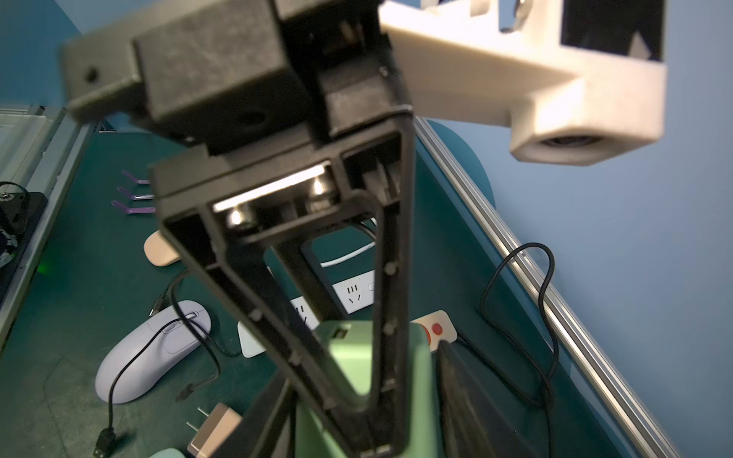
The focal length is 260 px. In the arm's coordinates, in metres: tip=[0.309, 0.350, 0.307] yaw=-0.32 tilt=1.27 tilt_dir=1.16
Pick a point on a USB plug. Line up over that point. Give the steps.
USB plug: at (104, 439)
Spot straight below the gripper: (295, 452)
Error right in the image ≈ -0.183 m
Error up in the image ≈ 0.000 m
Image right, in the arm's axes = (cos(yaw), sin(yaw)) = (cos(-0.32), sin(-0.32)) = (0.949, -0.315)
Image up, in the arm's axes = (-sin(yaw), cos(yaw)) = (0.315, 0.949)
Move = error right * image right + error up * image up = -0.183 * (0.949, -0.315) + 0.000 * (0.315, 0.949) = (-0.174, 0.058) m
New position = tip + move = (0.309, 0.350) + (-0.174, 0.058) = (0.135, 0.408) m
Length of the move = sqrt((-0.174)^2 + 0.058^2) = 0.183 m
Lined up already (within 0.02 m)? 0.183 >= 0.02, so no
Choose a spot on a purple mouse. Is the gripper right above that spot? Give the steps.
Purple mouse: at (151, 348)
Spot straight below the gripper: (295, 452)
Error right in the image ≈ -0.177 m
Error up in the image ≈ 0.073 m
Image right, in the arm's axes = (cos(yaw), sin(yaw)) = (cos(-0.32), sin(-0.32)) = (0.949, -0.315)
Image up, in the arm's axes = (-sin(yaw), cos(yaw)) = (0.315, 0.949)
Move = error right * image right + error up * image up = -0.177 * (0.949, -0.315) + 0.073 * (0.315, 0.949) = (-0.145, 0.125) m
New position = tip + move = (0.309, 0.350) + (-0.145, 0.125) = (0.164, 0.475) m
Length of the move = sqrt((-0.145)^2 + 0.125^2) = 0.191 m
Lined up (within 0.02 m)? 0.191 >= 0.02, so no
